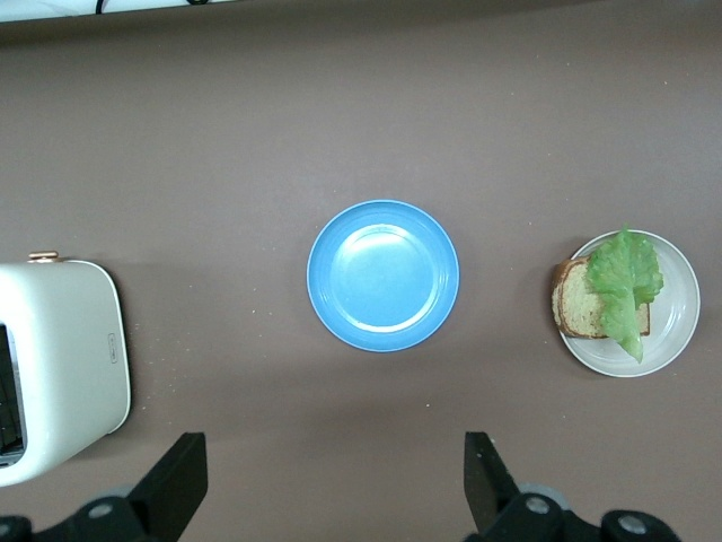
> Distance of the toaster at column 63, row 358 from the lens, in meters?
Roughly 0.455 meters.
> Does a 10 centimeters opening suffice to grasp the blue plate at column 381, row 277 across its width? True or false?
false
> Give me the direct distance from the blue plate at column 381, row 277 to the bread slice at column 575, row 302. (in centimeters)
The distance is about 25.2 centimeters.
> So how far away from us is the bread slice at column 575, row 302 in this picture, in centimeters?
About 55.9 centimeters.
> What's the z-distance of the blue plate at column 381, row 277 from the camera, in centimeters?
58.9 centimeters or so.
